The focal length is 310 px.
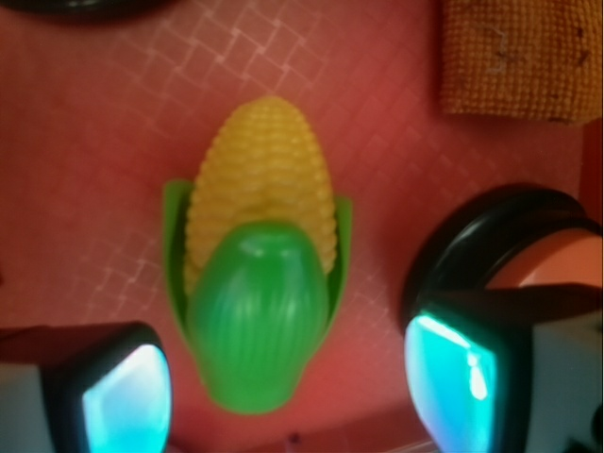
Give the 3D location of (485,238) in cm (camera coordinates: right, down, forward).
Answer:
(6.5, 0.2, 9.9)

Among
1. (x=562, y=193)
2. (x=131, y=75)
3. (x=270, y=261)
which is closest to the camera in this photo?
(x=270, y=261)

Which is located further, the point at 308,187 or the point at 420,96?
the point at 420,96

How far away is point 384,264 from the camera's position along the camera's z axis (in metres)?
0.12

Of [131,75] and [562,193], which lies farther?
[562,193]

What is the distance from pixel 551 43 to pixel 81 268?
0.481 feet

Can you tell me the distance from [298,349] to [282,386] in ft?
0.04

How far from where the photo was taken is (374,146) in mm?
97

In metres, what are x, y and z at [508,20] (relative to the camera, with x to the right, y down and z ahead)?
(0.055, -0.052, 0.069)

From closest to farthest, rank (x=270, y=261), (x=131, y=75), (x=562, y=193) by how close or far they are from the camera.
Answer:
(x=270, y=261) < (x=131, y=75) < (x=562, y=193)

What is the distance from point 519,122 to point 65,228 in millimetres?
155

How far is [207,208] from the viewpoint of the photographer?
0.218ft

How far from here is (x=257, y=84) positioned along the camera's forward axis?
8.6 cm

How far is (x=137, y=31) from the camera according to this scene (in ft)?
0.25

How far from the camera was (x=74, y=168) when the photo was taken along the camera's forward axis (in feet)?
0.28

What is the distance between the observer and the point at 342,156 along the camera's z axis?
3.81 inches

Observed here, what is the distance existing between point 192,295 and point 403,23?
9.3cm

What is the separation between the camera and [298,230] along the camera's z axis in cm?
6.0

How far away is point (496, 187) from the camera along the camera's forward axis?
111mm

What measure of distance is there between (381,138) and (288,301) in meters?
0.06

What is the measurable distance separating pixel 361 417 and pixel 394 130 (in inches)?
5.21

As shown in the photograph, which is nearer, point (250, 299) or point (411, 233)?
point (250, 299)

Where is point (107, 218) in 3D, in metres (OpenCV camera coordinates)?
(-0.055, -0.004, 0.093)
